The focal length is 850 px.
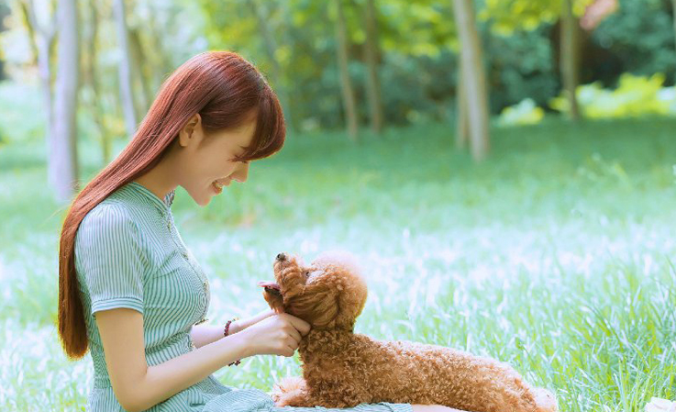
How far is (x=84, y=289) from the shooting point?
2.30 metres

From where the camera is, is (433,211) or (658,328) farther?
(433,211)

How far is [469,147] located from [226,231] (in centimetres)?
629

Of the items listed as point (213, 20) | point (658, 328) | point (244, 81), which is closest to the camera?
point (244, 81)

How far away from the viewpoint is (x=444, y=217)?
301 inches

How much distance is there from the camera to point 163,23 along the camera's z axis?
2776 centimetres

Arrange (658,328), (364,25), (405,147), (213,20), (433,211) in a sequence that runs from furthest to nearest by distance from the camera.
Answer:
(213,20)
(364,25)
(405,147)
(433,211)
(658,328)

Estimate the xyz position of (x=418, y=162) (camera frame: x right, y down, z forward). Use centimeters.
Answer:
(112, -60, 1194)

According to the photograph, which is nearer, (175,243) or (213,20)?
(175,243)

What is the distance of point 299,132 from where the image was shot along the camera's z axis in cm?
2078

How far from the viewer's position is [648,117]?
53.8ft

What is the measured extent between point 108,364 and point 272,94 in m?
0.85

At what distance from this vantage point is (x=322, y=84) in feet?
72.8

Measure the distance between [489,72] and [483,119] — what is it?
11697mm

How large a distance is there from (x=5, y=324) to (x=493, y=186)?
5.82 m

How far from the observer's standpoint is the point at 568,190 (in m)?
8.44

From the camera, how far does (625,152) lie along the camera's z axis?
11.0 meters

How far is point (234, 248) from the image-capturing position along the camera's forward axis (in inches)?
257

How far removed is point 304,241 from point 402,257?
0.91m

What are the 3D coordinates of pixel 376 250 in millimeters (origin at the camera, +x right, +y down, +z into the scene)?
(282, 324, 6264)

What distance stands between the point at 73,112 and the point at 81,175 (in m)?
3.64

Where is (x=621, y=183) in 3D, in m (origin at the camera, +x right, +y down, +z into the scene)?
(2.76, -0.21, 8.44)

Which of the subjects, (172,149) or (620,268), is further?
(620,268)
